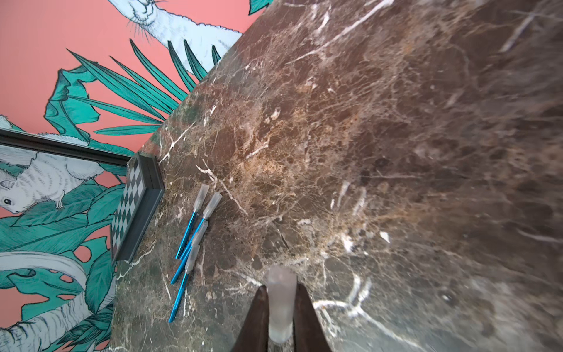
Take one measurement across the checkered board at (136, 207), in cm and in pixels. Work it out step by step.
Actual span ~ 26.2 cm
Edges: (123, 260), (151, 155)
Span in pixels = sqrt((151 - 123)**2 + (260 - 155)**2) = 109 px
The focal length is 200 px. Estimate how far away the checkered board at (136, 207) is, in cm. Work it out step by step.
Distance from the camera = focal length * actual span / span in pixels = 200 * 26.2 / 109 = 48.1 cm
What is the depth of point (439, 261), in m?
0.13
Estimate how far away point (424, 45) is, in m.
0.16
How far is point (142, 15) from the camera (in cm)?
32.0
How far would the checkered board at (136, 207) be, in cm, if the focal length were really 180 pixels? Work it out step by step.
Distance from the camera = focal length * actual span / span in pixels = 180 * 26.2 / 109 = 43.3 cm
